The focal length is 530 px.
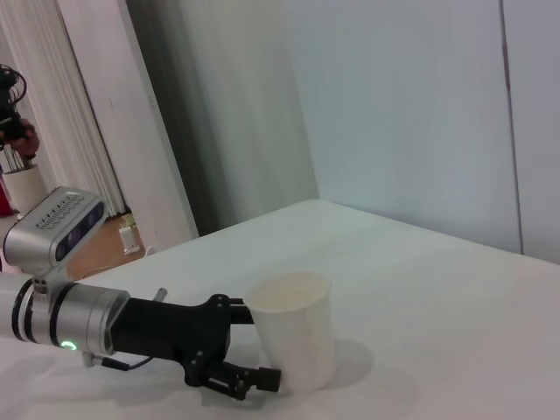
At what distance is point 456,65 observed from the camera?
0.561 meters

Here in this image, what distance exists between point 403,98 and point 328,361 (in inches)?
13.85

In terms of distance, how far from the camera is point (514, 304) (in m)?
0.487

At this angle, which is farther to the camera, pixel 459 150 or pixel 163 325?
pixel 459 150

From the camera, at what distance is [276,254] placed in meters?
0.720

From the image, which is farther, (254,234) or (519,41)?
(254,234)

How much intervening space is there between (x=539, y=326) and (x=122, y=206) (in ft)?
10.530

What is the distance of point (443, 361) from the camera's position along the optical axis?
16.99 inches

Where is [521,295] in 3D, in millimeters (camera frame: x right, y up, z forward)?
(220, -78, 498)

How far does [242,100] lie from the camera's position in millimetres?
1333

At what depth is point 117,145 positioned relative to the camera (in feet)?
7.316

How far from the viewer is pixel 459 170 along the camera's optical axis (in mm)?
607

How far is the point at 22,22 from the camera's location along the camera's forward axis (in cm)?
253.7

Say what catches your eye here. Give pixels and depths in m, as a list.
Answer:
- paper cup (293, 337): 0.407 m

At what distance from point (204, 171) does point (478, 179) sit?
4.153 ft

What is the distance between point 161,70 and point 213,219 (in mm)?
529

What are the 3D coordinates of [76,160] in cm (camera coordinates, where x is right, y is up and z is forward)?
(-123.5, 30.1, 314.8)

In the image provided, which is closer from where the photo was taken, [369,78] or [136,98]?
[369,78]
